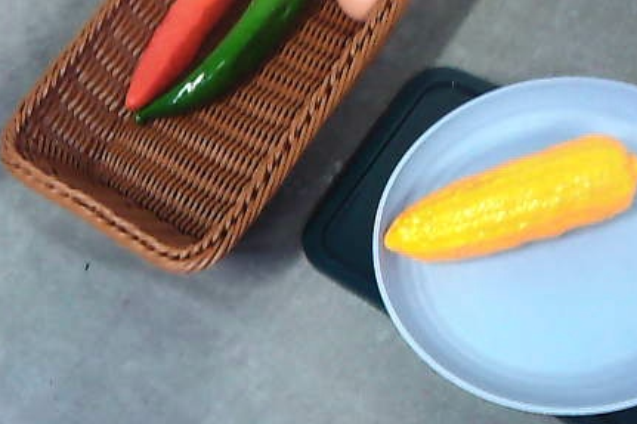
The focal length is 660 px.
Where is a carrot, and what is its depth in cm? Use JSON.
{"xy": [189, 22], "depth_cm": 47.2}
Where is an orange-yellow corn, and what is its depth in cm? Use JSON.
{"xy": [515, 198], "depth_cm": 35.2}
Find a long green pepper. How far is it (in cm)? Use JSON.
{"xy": [243, 37], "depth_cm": 45.4}
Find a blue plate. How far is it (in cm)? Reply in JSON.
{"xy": [590, 327], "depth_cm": 36.2}
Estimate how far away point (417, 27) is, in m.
0.47
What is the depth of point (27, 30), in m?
0.57
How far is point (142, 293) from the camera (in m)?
0.45
